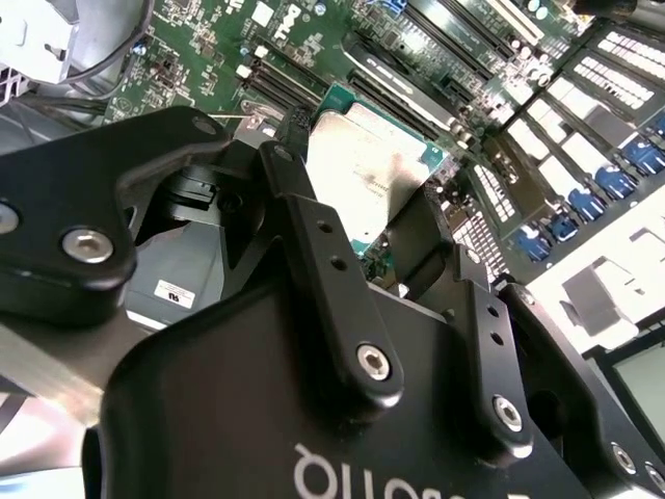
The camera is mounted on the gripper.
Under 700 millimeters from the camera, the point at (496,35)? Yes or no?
yes

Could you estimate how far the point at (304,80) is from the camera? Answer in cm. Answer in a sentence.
Looking through the camera, the point at (304,80) is about 32.7 centimeters away.

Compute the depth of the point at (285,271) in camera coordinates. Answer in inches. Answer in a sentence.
The distance between the lens and the point at (285,271) is 3.4 inches.

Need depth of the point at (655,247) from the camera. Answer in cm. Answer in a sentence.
Along the camera's viewing axis, the point at (655,247) is 44.2 centimeters out.

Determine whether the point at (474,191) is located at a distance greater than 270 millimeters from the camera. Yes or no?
yes

